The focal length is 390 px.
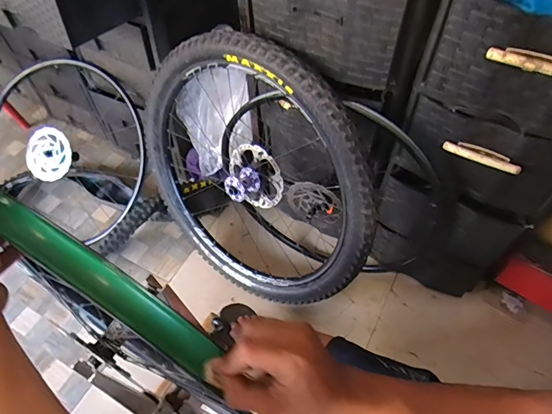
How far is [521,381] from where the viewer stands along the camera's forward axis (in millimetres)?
1026

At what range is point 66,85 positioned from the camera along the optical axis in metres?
1.37

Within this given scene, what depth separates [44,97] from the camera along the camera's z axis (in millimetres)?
1538

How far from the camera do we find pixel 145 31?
0.99 metres

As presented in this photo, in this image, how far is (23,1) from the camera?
811mm

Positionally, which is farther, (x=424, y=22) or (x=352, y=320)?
(x=352, y=320)

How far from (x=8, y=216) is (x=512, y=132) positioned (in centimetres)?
75.6

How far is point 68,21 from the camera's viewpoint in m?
0.84

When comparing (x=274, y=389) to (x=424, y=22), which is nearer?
(x=274, y=389)

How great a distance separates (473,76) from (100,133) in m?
1.34

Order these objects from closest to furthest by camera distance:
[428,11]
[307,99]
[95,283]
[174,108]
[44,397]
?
[44,397] → [95,283] → [428,11] → [307,99] → [174,108]

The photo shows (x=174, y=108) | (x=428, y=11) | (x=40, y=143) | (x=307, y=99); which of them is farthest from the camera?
(x=40, y=143)

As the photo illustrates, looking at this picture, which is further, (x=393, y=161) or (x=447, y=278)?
(x=447, y=278)

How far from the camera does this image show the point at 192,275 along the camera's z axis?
3.834 feet

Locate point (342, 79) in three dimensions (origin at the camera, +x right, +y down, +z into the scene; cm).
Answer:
(12.9, -24.8, 76.9)

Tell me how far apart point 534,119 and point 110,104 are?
3.887 ft

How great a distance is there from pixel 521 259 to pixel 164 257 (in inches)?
40.37

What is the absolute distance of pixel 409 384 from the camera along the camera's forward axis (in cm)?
39.1

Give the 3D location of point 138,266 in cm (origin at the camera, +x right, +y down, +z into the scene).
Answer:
(-43.9, 19.1, 125.7)

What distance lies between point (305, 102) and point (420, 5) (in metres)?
0.24

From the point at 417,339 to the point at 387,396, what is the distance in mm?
790

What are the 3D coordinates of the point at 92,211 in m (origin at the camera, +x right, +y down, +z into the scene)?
(-0.612, 0.016, 1.318)

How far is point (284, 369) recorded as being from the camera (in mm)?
336
